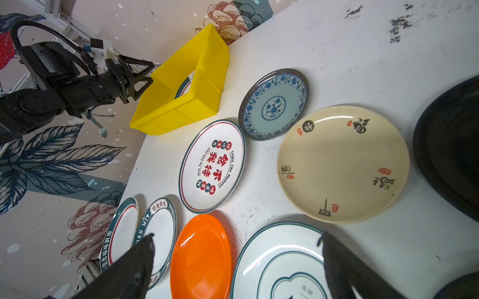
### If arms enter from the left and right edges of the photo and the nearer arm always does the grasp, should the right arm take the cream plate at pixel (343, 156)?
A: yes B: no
A

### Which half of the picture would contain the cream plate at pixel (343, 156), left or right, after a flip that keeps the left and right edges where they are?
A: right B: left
A

